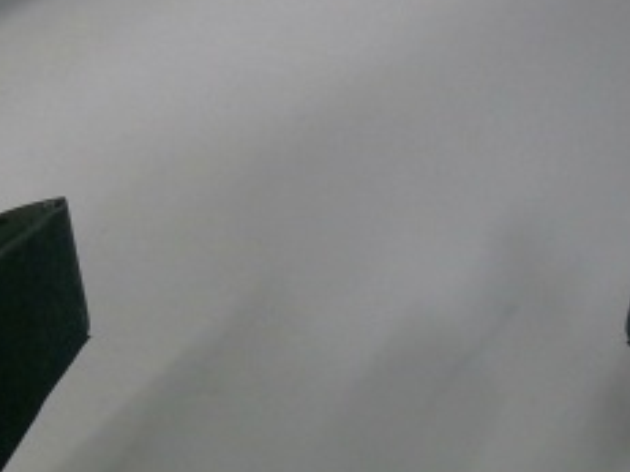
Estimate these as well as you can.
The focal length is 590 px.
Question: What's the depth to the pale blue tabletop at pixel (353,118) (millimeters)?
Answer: That's 156 mm.

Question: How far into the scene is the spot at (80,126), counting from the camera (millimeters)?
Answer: 157 mm or so.

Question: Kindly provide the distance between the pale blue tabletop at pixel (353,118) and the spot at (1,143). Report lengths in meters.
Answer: Around 0.093 m, point to point.

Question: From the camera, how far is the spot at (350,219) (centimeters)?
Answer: Close to 14.2 cm.

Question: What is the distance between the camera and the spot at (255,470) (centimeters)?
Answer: The camera is 11.4 cm from the spot at (255,470).

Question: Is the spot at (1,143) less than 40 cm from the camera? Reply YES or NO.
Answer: YES

